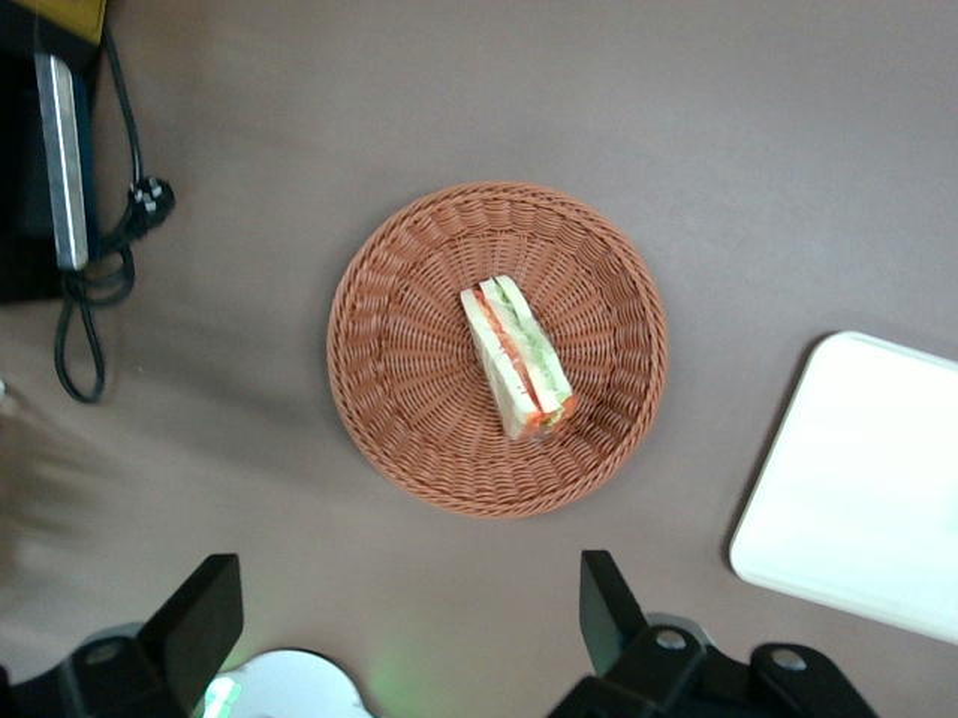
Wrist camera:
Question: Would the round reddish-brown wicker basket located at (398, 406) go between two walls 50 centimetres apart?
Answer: yep

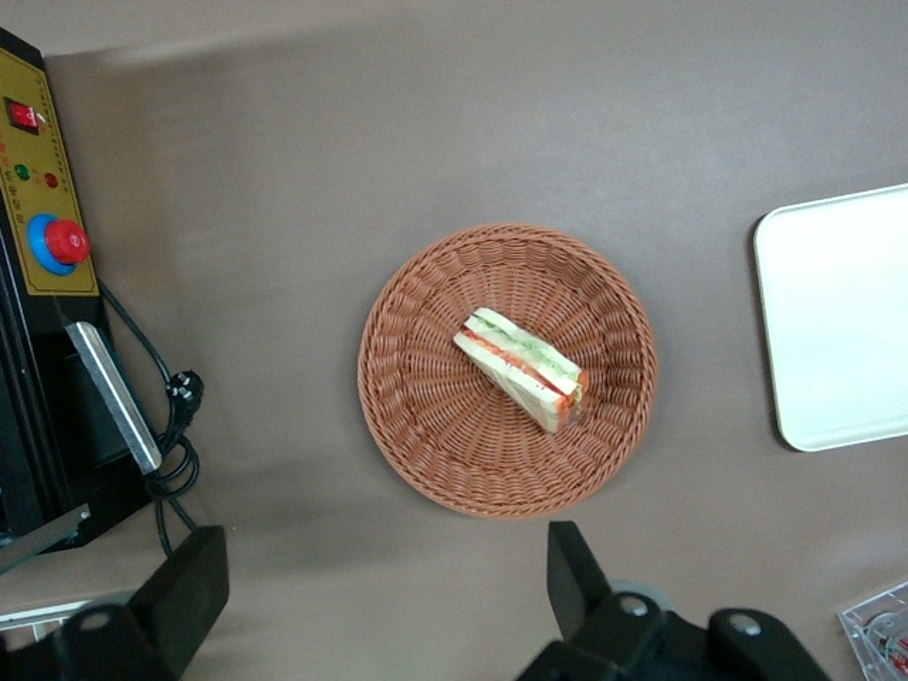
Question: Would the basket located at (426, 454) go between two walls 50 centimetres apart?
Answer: yep

